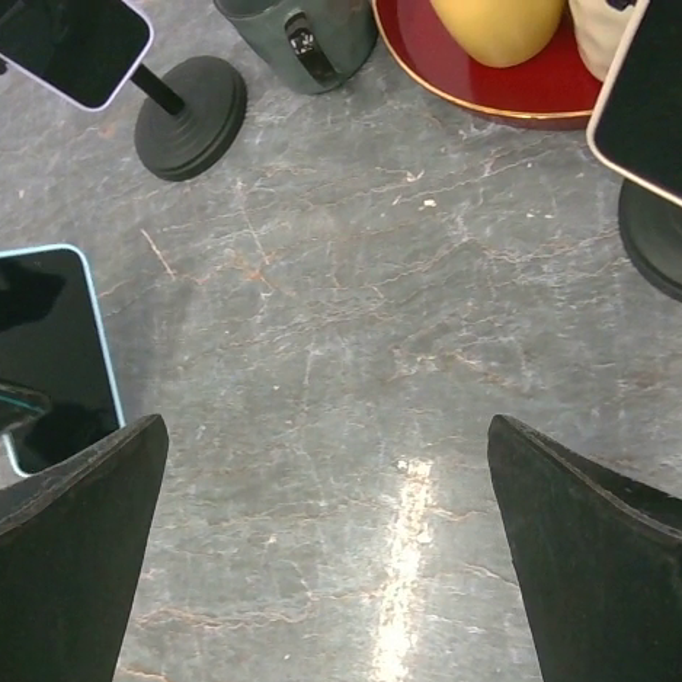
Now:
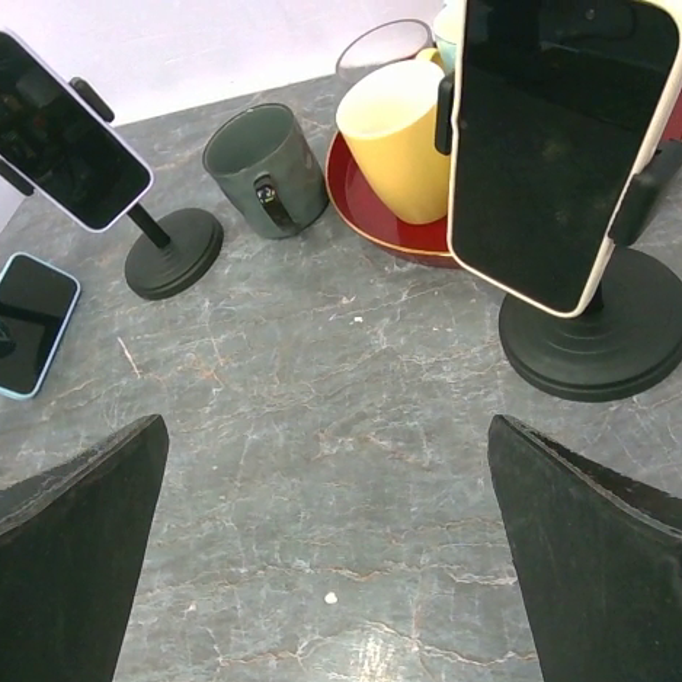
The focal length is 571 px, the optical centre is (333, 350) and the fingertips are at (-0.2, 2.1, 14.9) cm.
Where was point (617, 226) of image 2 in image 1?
out of view
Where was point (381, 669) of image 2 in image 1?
[485, 614]
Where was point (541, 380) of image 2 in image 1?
[676, 288]
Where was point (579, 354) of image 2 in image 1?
out of view
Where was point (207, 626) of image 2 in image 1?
[291, 559]
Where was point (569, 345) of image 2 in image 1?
out of view
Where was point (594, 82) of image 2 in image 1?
out of view
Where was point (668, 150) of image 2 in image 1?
out of view
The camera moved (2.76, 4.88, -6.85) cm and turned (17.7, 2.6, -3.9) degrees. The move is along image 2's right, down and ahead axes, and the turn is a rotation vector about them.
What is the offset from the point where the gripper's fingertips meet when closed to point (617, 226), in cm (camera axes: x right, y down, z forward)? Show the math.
Match in image 1: out of view, so can't triangulate
Estimated depth: about 20.9 cm
Right of the camera = (x - centre x) * depth / focal length = (617 - 333) * 20.9 / 571 = 10.4 cm
Down from the camera = (y - centre y) * depth / focal length = (226 - 350) * 20.9 / 571 = -4.5 cm
Offset = (right, down, depth) - fingertips = (10.4, -4.5, 20.9) - (-0.2, 2.1, 14.9) = (10.6, -6.6, 6.0) cm
Between the fingers? no
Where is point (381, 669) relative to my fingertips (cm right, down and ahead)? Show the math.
Match in image 1: (485, 614)
Lens distortion: small
With the camera's turn undone = (485, 614) rotated by (-17.7, -2.6, 3.9) degrees = (460, 880)
Shift in y = 880 - 669 = 211 px
Pixels from centre = 880 - 350 = 530 px
Depth = (focal length * move down - pixels from centre * move ahead) / shift = (571 * 4.88 - 530 * (-6.85)) / 211 = (2786.48 - (-3630.5)) / 211 = 6416.98 / 211 = 30.4 cm
Right of the camera: about 2.6 cm
Down from the camera: about 17.2 cm
Offset = (right, down, depth) - fingertips = (2.6, 17.2, 30.4) - (-0.2, 2.1, 14.9) = (2.8, 15.1, 15.5) cm
Between the fingers? no
